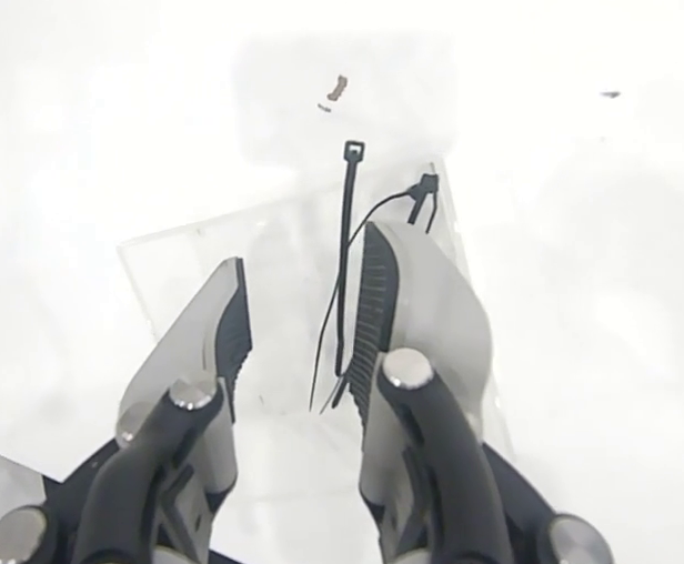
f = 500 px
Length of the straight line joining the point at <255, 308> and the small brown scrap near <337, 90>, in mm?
81 mm
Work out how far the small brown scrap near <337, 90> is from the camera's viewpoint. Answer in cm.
15.2 cm
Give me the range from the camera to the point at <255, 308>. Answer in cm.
18.2 cm
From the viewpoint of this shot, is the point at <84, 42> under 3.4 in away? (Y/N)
N
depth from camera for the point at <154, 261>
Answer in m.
0.181 m
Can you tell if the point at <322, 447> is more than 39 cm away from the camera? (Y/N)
N
